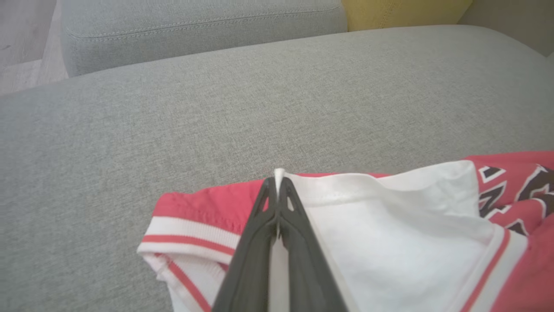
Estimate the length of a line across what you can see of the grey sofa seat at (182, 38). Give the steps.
Real size ~ 39.2 cm
Opposite edges: (61, 38), (294, 38)
Size in the image = 294 - 61 = 233 px
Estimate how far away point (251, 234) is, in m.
0.07
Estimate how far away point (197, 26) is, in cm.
34.3
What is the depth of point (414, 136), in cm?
18.0
